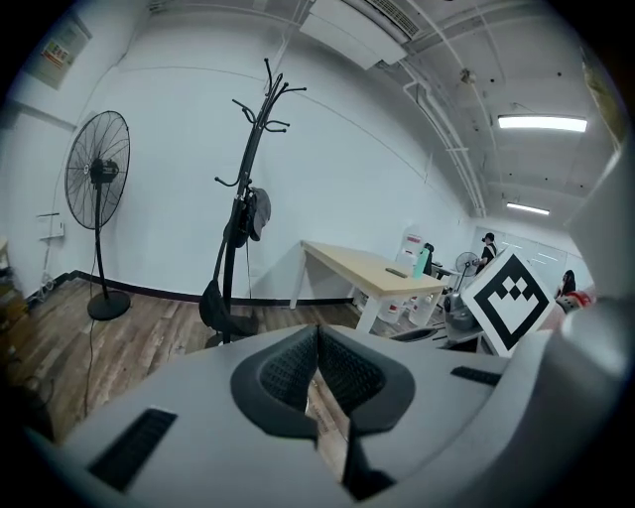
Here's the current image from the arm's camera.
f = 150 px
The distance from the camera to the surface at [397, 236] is 2.20 m.
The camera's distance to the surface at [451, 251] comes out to 3.66 m.
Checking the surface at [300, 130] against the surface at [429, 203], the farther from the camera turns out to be the surface at [429, 203].
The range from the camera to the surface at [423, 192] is 2.27 m.
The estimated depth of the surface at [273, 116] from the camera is 1.07 m.
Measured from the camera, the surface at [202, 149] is 0.91 m away.
